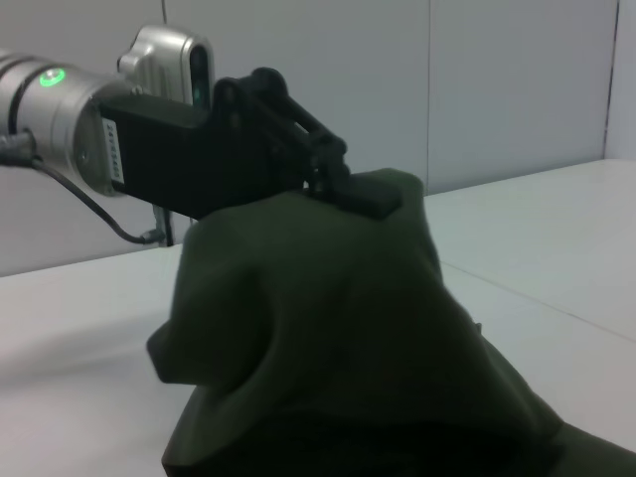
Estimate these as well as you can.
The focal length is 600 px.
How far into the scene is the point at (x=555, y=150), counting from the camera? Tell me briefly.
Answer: The distance between the lens and the point at (x=555, y=150) is 109 cm.
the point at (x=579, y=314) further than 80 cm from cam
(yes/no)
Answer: No.
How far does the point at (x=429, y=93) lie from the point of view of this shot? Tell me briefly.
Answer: Seen from the camera, the point at (x=429, y=93) lies at a depth of 92 cm.
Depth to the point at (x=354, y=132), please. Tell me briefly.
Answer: The depth of the point at (x=354, y=132) is 88 cm.
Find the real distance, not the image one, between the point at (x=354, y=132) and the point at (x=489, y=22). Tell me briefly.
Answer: Between the point at (x=354, y=132) and the point at (x=489, y=22), the distance is 28 cm.
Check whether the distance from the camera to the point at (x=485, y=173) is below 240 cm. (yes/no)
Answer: Yes.
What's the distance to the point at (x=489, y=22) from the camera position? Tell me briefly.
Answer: The z-distance from the camera to the point at (x=489, y=22) is 94 cm.
